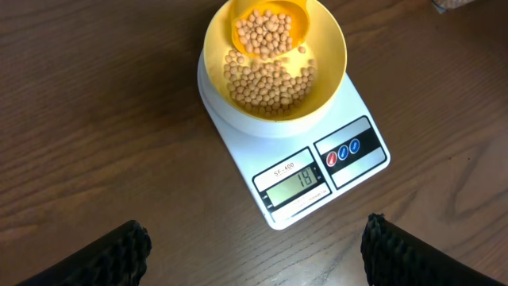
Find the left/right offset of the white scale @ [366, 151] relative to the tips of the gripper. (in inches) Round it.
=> 5 inches to the right
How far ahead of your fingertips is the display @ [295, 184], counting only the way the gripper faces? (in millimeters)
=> 147 millimeters
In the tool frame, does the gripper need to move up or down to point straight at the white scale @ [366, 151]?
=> down
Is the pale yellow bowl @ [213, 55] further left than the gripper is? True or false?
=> true
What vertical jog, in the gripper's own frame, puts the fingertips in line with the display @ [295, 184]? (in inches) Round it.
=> 3 inches down
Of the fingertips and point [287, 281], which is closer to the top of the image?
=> the fingertips
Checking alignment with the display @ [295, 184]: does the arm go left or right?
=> right
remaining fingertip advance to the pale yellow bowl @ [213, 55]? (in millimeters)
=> 162 millimeters
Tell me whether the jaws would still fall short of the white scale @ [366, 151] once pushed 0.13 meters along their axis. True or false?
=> true
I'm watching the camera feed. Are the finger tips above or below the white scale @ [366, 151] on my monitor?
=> below
